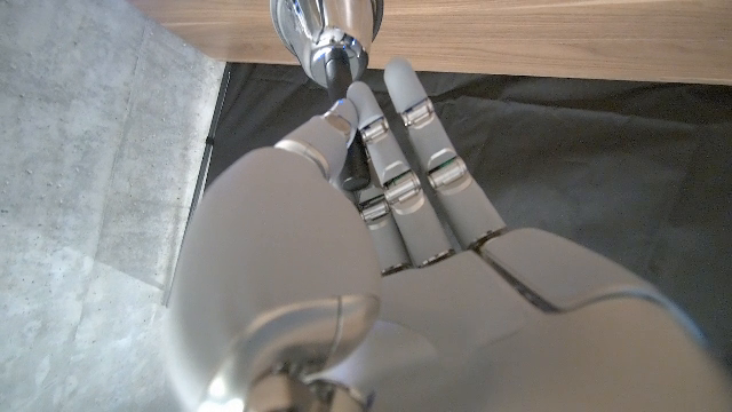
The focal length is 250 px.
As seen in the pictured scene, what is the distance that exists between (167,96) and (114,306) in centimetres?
65.0

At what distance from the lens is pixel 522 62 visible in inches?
18.85

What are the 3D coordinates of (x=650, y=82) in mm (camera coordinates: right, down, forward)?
(499, -205, 438)

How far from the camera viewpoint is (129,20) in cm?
71.4

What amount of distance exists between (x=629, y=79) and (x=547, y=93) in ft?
0.383

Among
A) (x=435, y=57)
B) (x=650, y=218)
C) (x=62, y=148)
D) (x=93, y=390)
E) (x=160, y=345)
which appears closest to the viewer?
(x=650, y=218)

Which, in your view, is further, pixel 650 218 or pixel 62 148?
pixel 62 148

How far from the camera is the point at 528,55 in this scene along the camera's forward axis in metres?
0.457

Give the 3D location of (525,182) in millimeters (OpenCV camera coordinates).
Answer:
(315, -53, 485)

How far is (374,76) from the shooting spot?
652 millimetres

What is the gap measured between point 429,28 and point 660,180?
0.445 m

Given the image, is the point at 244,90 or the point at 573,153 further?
the point at 244,90

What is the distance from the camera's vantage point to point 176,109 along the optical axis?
858mm

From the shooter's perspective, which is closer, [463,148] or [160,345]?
[463,148]

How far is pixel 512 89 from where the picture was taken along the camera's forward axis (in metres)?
0.522

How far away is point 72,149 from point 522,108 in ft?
3.592

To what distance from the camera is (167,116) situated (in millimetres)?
840

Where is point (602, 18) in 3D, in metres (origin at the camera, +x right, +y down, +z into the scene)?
(0.336, -0.247, 0.353)

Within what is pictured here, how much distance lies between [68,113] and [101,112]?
0.211 feet

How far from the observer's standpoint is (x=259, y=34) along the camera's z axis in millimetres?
661

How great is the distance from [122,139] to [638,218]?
122.2 centimetres

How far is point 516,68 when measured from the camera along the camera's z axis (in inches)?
19.63

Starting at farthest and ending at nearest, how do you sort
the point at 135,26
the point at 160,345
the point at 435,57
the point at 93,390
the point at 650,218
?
the point at 160,345 > the point at 93,390 > the point at 135,26 > the point at 435,57 > the point at 650,218
